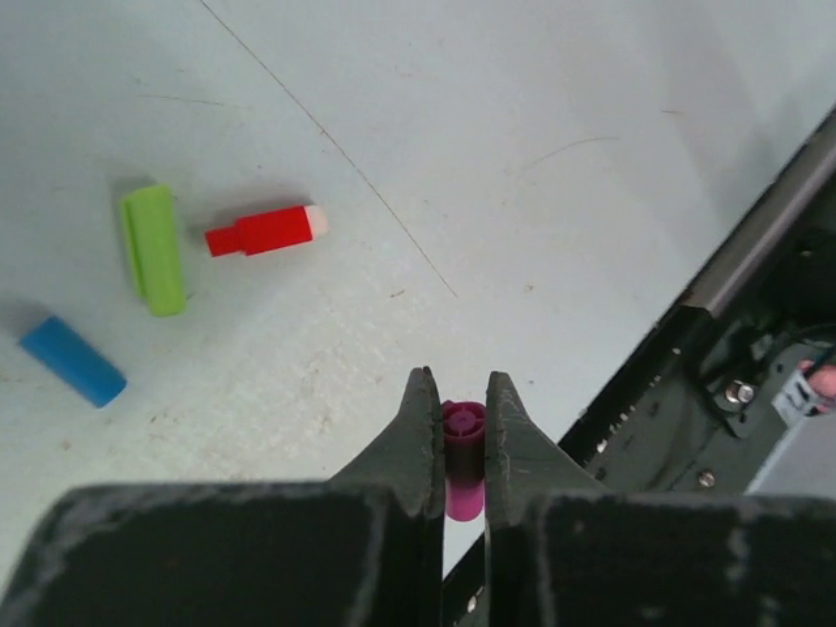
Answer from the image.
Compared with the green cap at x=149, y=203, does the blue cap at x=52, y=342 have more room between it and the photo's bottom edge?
no
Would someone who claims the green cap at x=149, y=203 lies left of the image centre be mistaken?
no
